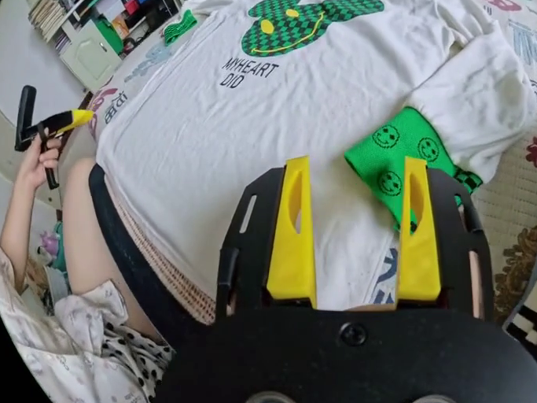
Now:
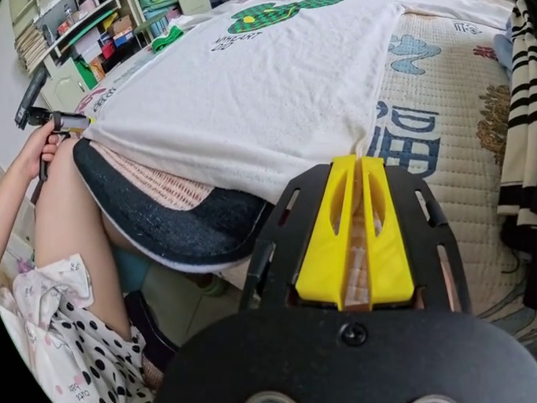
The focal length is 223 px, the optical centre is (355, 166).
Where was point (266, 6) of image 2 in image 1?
[290, 1]
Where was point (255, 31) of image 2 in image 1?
[271, 61]
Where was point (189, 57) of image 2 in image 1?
[196, 88]
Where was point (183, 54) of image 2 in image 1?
[192, 74]
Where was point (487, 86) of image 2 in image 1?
[519, 224]
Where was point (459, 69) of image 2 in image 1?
[499, 191]
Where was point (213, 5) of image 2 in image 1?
out of view
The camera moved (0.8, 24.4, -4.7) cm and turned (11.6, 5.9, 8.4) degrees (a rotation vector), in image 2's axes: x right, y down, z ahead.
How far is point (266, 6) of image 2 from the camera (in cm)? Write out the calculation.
Same point in image 1: (290, 1)
Lens distortion: too large to triangulate
Depth by eye ≈ 66.8 cm
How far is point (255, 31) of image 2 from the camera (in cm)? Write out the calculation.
Same point in image 1: (271, 61)
Lens distortion: too large to triangulate
Depth by eye ≈ 48.0 cm
